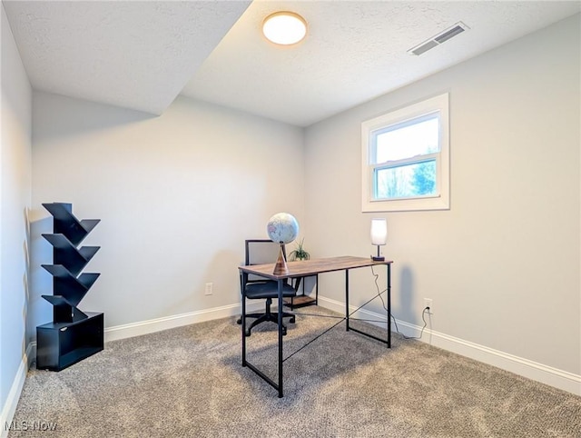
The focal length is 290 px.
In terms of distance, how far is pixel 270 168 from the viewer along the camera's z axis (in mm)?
3709

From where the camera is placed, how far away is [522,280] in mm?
2064

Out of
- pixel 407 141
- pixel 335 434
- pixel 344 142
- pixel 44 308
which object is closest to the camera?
pixel 335 434

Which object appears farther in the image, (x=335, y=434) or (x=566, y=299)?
(x=566, y=299)

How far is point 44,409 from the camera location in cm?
163

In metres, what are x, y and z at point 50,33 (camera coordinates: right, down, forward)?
(-1.38, -1.07, 1.65)

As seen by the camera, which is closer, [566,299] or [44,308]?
[566,299]

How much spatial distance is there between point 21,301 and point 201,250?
1498 millimetres

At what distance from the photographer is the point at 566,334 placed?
6.14 ft

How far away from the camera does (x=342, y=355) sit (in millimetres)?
2328

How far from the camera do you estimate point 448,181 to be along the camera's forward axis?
248 cm

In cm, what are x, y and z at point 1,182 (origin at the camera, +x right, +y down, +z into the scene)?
(-151, -19, 150)

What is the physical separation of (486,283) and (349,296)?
144 centimetres

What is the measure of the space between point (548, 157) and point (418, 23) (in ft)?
4.16

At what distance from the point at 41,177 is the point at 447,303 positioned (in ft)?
11.7

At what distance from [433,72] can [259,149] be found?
2.02 metres

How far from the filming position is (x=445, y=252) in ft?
8.19

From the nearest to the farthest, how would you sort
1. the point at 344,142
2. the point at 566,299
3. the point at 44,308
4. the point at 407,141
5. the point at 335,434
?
the point at 335,434 < the point at 566,299 < the point at 44,308 < the point at 407,141 < the point at 344,142

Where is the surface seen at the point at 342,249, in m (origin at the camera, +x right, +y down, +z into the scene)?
(0.63, 0.37, 3.46)

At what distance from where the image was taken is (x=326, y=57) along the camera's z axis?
7.55 ft

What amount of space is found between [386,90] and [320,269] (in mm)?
2002

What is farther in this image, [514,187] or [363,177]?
[363,177]

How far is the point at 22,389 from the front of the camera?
180 centimetres
